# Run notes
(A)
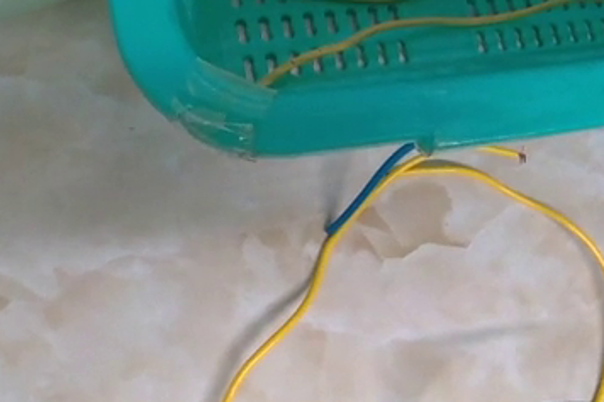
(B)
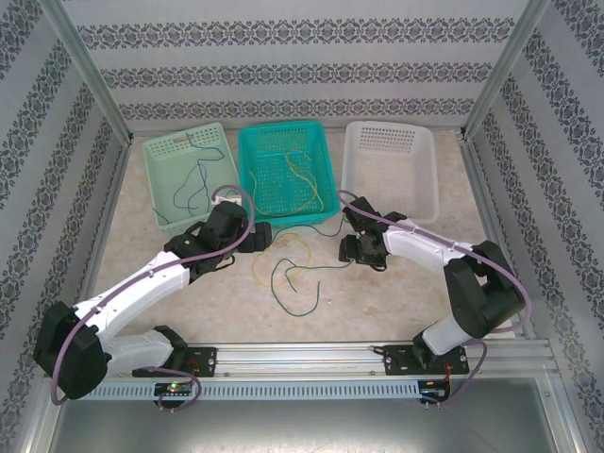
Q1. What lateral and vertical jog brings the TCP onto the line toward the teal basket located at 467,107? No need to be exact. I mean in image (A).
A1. Move the gripper 39 millimetres right and 9 millimetres up.

